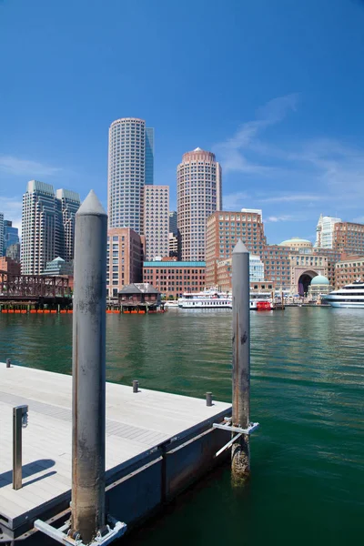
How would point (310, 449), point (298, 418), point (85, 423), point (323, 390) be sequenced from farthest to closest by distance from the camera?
point (323, 390) → point (298, 418) → point (310, 449) → point (85, 423)

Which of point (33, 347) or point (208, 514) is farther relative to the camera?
point (33, 347)

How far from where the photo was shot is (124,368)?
102ft

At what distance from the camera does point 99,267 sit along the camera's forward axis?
24.2 feet

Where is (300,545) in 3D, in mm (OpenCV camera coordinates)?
(2694, 6184, 9391)

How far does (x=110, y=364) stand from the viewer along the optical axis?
32.7 metres

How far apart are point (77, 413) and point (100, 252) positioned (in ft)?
9.40

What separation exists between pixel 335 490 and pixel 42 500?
28.1 feet

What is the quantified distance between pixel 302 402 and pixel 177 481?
1187 cm

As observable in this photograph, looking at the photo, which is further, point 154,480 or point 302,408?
point 302,408

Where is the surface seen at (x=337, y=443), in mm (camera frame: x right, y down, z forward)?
(5781, 6358, 15422)

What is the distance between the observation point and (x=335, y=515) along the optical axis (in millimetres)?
10672

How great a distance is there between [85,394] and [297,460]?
31.8 feet

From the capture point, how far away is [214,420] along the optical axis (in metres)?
12.7

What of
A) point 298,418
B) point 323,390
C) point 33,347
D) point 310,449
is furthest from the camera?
point 33,347

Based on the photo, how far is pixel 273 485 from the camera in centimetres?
1212

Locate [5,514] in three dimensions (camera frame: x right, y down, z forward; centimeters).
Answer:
(-305, 416, 712)

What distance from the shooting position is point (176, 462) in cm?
1072

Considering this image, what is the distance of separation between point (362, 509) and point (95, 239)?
32.9 feet

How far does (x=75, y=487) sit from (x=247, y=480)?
6636 millimetres

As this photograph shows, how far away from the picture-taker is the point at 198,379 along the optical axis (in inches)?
1042

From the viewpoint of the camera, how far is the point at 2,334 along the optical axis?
5862 cm
